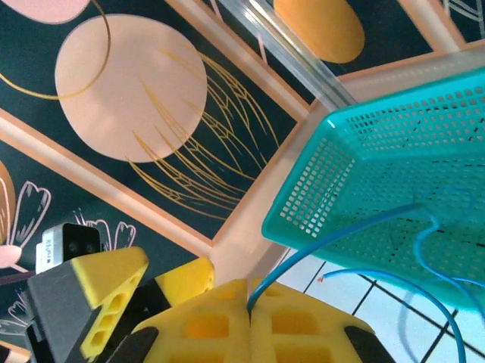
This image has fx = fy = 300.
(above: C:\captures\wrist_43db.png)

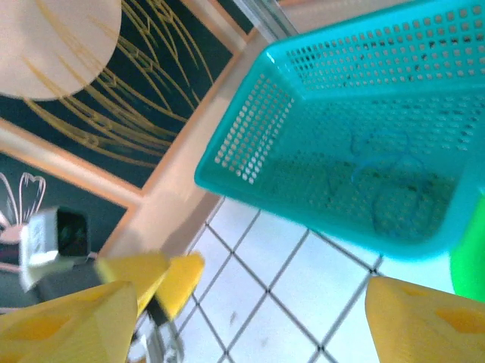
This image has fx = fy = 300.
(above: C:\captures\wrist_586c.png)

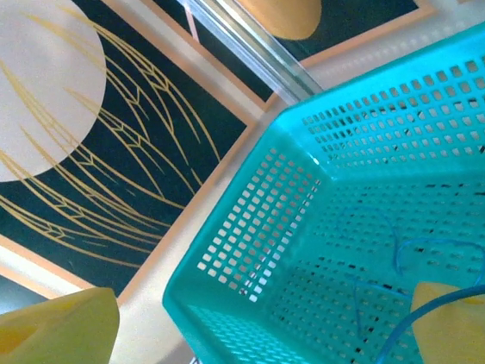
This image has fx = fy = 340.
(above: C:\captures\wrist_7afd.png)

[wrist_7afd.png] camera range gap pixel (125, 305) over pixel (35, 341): 42.0 centimetres
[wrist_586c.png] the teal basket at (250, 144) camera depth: 49.2 centimetres
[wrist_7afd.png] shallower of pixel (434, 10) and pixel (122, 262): pixel (434, 10)
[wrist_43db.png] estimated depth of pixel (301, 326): 7.2 centimetres
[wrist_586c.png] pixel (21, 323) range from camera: 6.7 centimetres
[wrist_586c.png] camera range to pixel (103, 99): 48.0 centimetres
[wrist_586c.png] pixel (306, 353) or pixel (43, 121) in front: pixel (306, 353)
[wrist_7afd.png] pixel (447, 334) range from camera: 7.6 centimetres
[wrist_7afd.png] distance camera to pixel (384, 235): 30.4 centimetres
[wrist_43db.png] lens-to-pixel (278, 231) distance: 48.3 centimetres
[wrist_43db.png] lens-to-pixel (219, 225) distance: 62.2 centimetres
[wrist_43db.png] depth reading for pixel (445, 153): 42.2 centimetres
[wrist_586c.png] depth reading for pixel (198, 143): 58.5 centimetres
